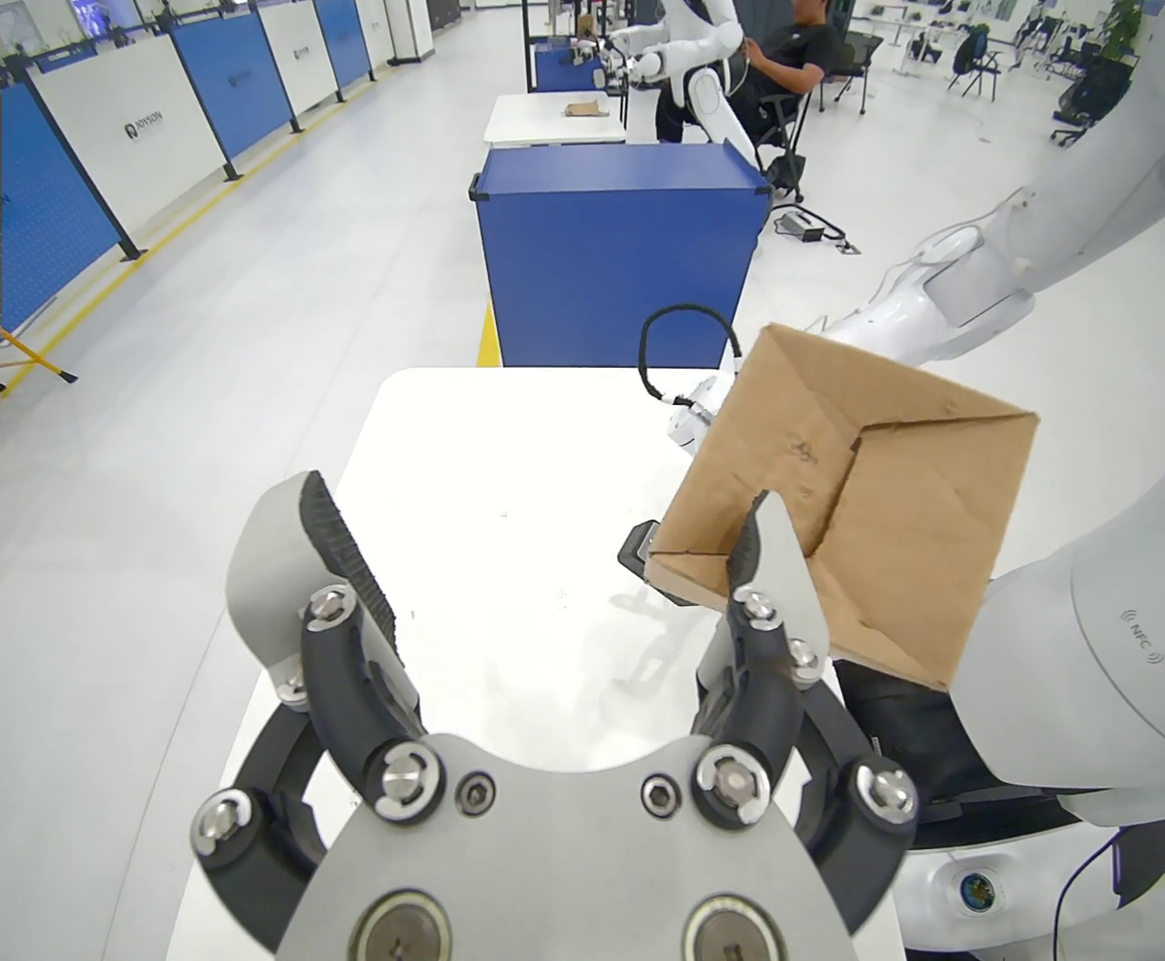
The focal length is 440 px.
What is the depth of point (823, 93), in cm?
458.0
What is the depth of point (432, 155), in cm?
348.7
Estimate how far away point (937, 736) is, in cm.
72.9
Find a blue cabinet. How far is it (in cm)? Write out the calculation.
Pixel: (620, 256)
Edges: (483, 255), (752, 255)
Span in pixels = 752 - 483 = 269 px
True span ≈ 61.9 cm
Distance = focal length * true span / span in pixels = 440 * 61.9 / 269 = 101.2 cm
